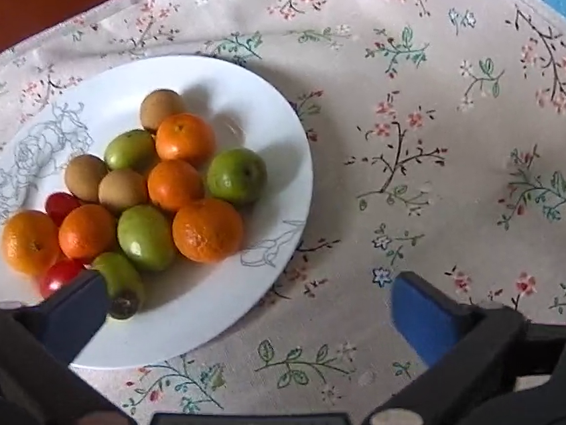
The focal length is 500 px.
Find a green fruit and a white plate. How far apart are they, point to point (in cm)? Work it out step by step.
Green fruit: pixel (146, 240), depth: about 23.7 cm
White plate: pixel (194, 301), depth: about 23.1 cm
Difference in the image plane: about 3.7 cm
Depth difference = 23.7 - 23.1 = 0.6 cm
Total distance = sqrt(difference in the image plane^2 + depth difference^2) = sqrt(3.7^2 + 0.6^2) = 3.7 cm
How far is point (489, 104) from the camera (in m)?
0.257
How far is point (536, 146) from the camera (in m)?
0.224
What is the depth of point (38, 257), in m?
0.245
